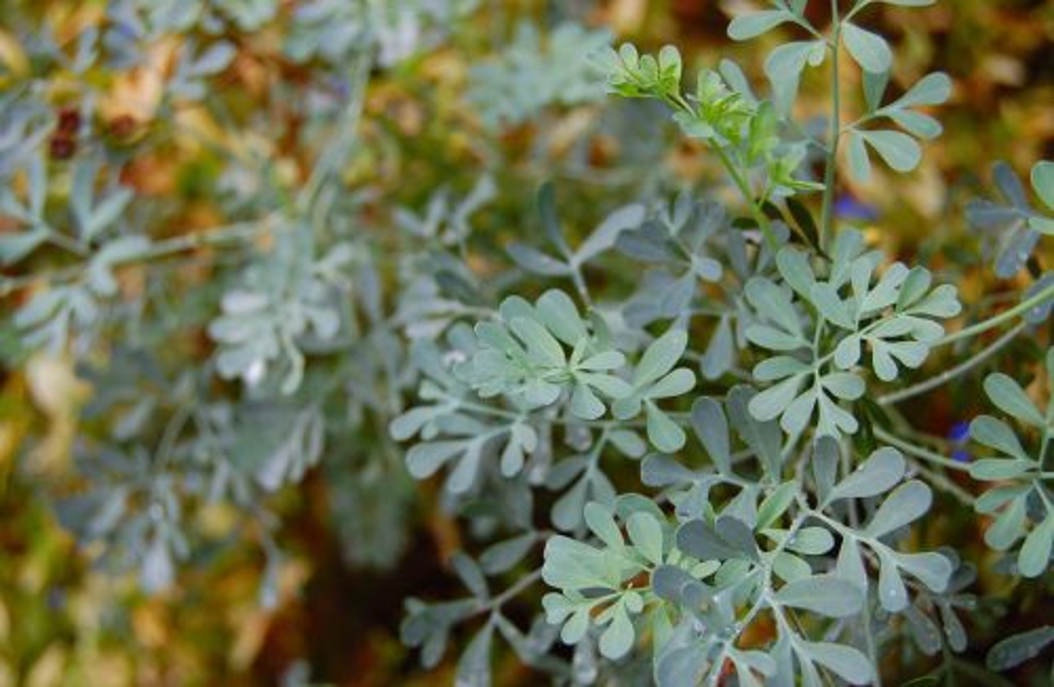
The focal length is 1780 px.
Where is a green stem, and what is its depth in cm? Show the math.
Position in the image: (734, 175)
Endpoints: (675, 93), (778, 247)
Apparent span = √((778 - 675)² + (247 - 93)²) = 185 px
True span ≈ 4.0 cm
Distance = focal length · true span / apparent span = 1780 · 4.0 / 185 = 38.5 cm
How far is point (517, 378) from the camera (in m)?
0.381
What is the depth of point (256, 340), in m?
0.515
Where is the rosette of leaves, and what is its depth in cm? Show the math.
Position in the image: (717, 116)
Endpoints: (618, 49), (818, 188)
Apparent span = √((818 - 618)² + (188 - 49)²) = 244 px
True span ≈ 5.2 cm
Distance = focal length · true span / apparent span = 1780 · 5.2 / 244 = 37.9 cm
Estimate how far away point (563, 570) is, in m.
0.364
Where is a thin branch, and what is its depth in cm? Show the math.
Position in the image: (953, 369)
Endpoints: (880, 403), (1027, 325)
Apparent span = √((1027 - 880)² + (403 - 325)²) = 166 px
True span ≈ 4.0 cm
Distance = focal length · true span / apparent span = 1780 · 4.0 / 166 = 42.9 cm
